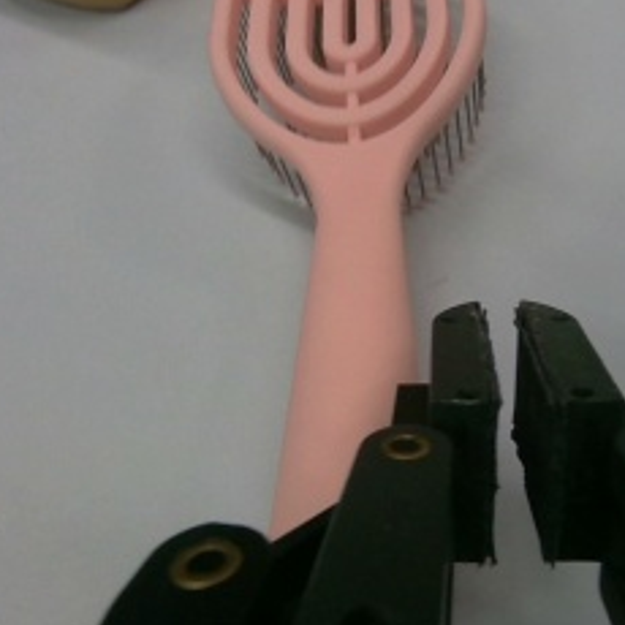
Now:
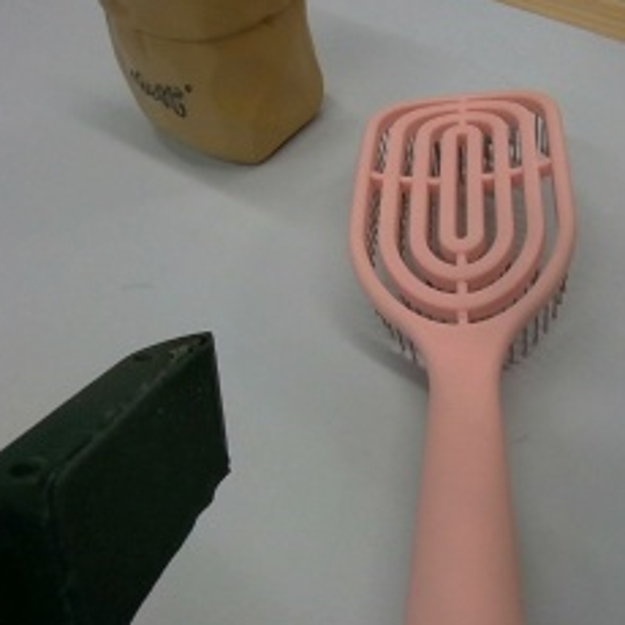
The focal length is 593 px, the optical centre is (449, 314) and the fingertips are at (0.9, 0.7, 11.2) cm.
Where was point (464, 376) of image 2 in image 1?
[357, 198]
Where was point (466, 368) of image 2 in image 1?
[358, 189]
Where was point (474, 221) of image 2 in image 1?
[364, 23]
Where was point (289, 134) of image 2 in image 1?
out of view
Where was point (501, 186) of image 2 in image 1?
out of view
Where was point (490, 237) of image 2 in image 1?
[384, 40]
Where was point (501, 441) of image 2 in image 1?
[402, 267]
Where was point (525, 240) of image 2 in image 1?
[426, 37]
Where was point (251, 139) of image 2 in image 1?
out of view
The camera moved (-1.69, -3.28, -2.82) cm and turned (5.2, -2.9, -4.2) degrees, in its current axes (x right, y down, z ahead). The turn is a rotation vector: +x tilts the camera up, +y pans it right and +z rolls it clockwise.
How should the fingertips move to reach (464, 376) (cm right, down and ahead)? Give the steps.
In image 1: (357, 198)
Lens distortion: small
With the camera's turn undone = (357, 198) rotated by (-5.2, 2.9, 4.2) degrees = (395, 248)
Shift in y = 248 - 376 = -128 px
Pixels from centre = 248 - 314 = -66 px
Depth = (focal length * move down - pixels from centre * move ahead) / shift = (593 * (-3.28) - (-66) * (-2.82)) / (-128) = (-1945.04 - 186.12) / (-128) = -2131.16 / (-128) = 16.6 cm
Right of the camera = (x - centre x) * depth / focal length = (464 - 449) * 16.6 / 593 = 0.4 cm
Down from the camera = (y - centre y) * depth / focal length = (376 - 314) * 16.6 / 593 = 1.7 cm
Offset = (right, down, depth) - fingertips = (0.4, 1.7, 16.6) - (0.9, 0.7, 11.2) = (-0.5, 1.0, 5.4) cm
Between the fingers? no
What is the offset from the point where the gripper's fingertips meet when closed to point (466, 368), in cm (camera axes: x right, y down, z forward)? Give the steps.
In image 1: (358, 189)
Lens distortion: small
With the camera's turn undone = (358, 189) rotated by (-5.2, 2.9, 4.2) degrees = (397, 240)
Shift in y = 240 - 368 = -128 px
Pixels from centre = 240 - 314 = -74 px
Depth = (focal length * move down - pixels from centre * move ahead) / shift = (593 * (-3.28) - (-74) * (-2.82)) / (-128) = (-1945.04 - 208.68) / (-128) = -2153.72 / (-128) = 16.8 cm
Right of the camera = (x - centre x) * depth / focal length = (466 - 449) * 16.8 / 593 = 0.5 cm
Down from the camera = (y - centre y) * depth / focal length = (368 - 314) * 16.8 / 593 = 1.5 cm
Offset = (right, down, depth) - fingertips = (0.5, 1.5, 16.8) - (0.9, 0.7, 11.2) = (-0.4, 0.8, 5.6) cm
Between the fingers? no
